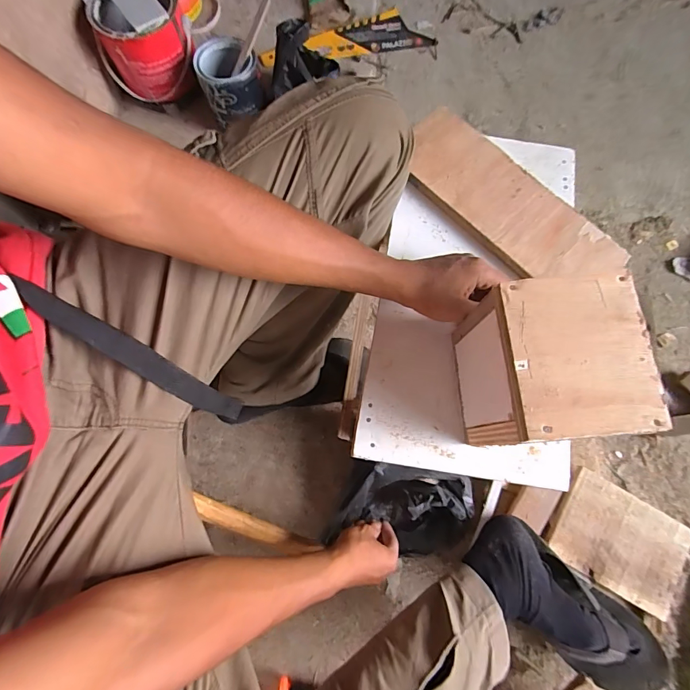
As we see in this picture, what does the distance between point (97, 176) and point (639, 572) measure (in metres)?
0.822

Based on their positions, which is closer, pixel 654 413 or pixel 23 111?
pixel 23 111

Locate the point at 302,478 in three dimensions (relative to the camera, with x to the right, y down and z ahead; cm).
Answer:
(-6.8, 21.6, 67.9)

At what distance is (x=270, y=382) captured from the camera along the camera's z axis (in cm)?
58.9

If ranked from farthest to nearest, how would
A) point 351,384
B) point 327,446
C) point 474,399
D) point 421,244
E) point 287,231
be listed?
point 327,446 → point 351,384 → point 421,244 → point 474,399 → point 287,231

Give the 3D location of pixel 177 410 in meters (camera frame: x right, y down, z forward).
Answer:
(-0.155, 0.061, 0.391)

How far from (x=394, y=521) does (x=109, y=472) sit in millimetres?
419

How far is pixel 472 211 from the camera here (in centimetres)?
48.3

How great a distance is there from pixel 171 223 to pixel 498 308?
0.246 m

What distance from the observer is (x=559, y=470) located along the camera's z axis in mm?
426

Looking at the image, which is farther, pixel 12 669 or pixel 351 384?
pixel 351 384

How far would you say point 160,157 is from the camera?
266mm

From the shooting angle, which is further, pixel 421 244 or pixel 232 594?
pixel 421 244

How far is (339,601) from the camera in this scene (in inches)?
24.94

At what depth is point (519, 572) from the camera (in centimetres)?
53.0

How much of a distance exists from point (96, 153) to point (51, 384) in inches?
7.25

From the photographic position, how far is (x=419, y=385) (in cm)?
45.6

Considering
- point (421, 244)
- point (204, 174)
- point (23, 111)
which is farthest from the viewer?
point (421, 244)

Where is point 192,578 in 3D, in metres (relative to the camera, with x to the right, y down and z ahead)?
(-0.124, 0.191, 0.345)

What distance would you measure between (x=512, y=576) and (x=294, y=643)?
0.334 m

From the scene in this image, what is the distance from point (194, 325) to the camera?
0.383 meters

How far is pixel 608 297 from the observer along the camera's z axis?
12.18 inches

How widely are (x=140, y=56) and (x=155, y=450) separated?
707 mm
